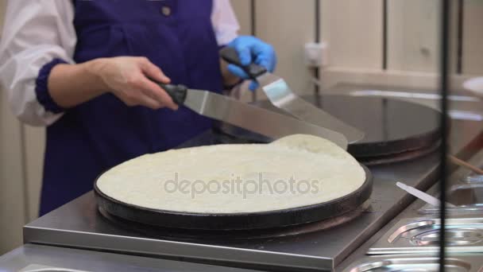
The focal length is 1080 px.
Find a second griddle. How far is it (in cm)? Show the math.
Pixel: (373, 121)
Endpoints: (218, 124), (438, 127)
Span in pixels = √((438 − 218)² + (127 − 124)²) = 220 px
True span ≈ 37.8 cm
Distance from the camera = focal length × true span / span in pixels = 1080 × 37.8 / 220 = 185.6 cm
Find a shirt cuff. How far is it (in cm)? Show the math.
Pixel: (44, 87)
Endpoints: (47, 63), (48, 110)
Span in pixels = √((48 − 47)² + (110 − 63)²) = 47 px
True span ≈ 8.5 cm
Distance from the camera = focal length × true span / span in pixels = 1080 × 8.5 / 47 = 195.3 cm
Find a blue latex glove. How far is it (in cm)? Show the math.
Pixel: (252, 56)
Endpoints: (237, 37), (270, 71)
Span in pixels = √((270 − 237)² + (71 − 37)²) = 47 px
True span ≈ 9.2 cm
Distance from the camera = focal length × true span / span in pixels = 1080 × 9.2 / 47 = 211.4 cm
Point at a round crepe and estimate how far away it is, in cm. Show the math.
Pixel: (237, 177)
Endpoints: (97, 184), (361, 170)
Span in pixels = √((361 − 97)² + (184 − 170)²) = 264 px
True span ≈ 38.4 cm
Distance from the camera = focal length × true span / span in pixels = 1080 × 38.4 / 264 = 157.1 cm
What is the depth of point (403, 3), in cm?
241.5
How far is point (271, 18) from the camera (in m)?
2.585
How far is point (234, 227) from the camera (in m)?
1.433
